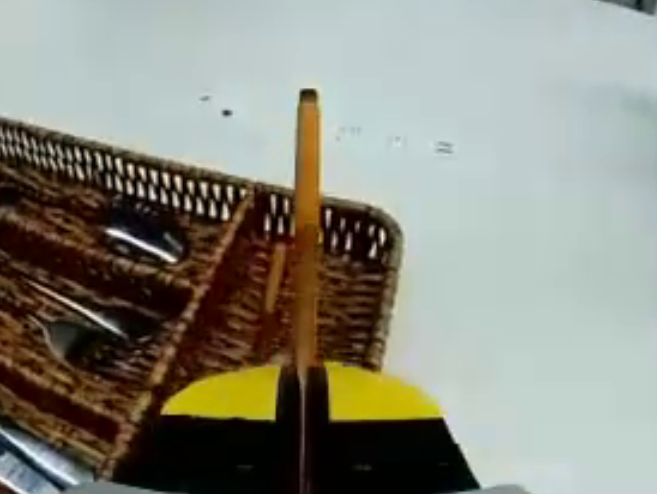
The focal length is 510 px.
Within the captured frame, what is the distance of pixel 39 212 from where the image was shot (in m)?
0.335

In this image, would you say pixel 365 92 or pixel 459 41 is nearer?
pixel 365 92

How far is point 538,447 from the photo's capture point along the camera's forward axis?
0.871 feet

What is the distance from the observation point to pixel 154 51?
1.684 ft

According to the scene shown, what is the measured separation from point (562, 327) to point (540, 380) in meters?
0.047

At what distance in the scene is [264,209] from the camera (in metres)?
0.326

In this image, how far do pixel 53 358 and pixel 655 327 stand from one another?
16.20 inches

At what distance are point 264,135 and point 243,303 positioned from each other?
0.180 metres

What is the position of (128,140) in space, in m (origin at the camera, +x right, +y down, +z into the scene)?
(-0.174, -0.089, 0.409)

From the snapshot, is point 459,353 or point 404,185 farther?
point 404,185

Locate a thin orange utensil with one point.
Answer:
(305, 217)

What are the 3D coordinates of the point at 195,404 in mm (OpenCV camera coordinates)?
(-26, 33, 99)

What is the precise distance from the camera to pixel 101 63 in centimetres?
48.9

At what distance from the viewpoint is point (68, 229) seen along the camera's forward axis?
328mm

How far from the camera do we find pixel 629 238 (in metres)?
0.386

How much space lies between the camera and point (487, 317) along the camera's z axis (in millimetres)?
328

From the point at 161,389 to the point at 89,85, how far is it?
36.6 cm

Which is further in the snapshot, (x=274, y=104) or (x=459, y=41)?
(x=459, y=41)
